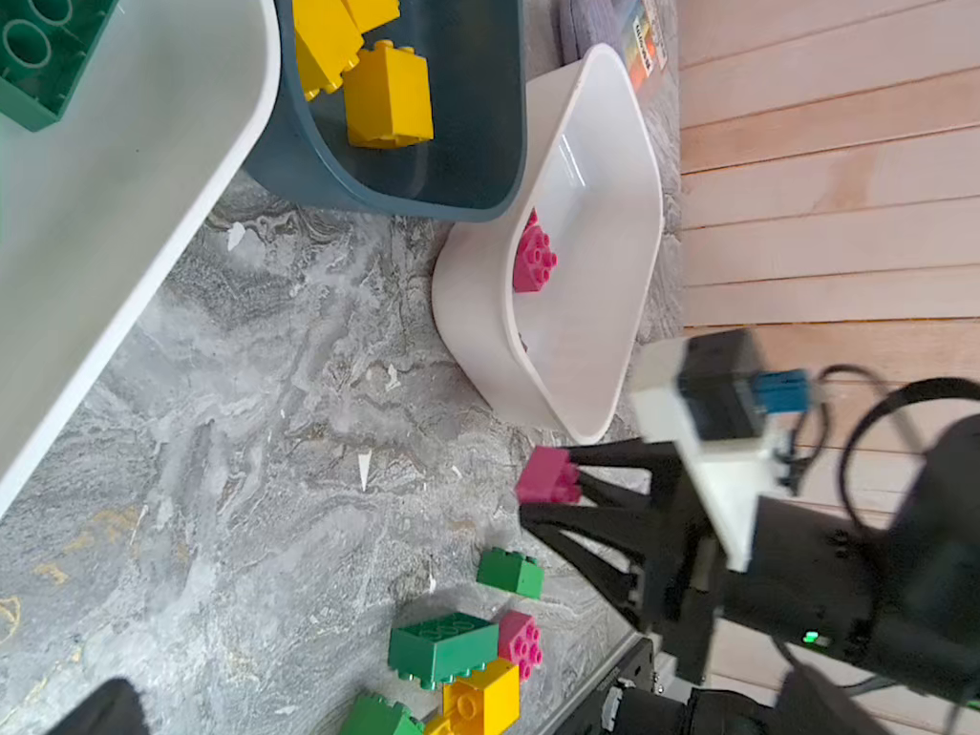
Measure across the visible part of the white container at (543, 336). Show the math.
Physical size ≈ 25.2 cm
Edges: (502, 417), (608, 48)
Apparent size = √((608 − 502)² + (417 − 48)²) = 384 px
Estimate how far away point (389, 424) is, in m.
0.36
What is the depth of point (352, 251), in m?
0.34
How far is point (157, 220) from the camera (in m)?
0.20
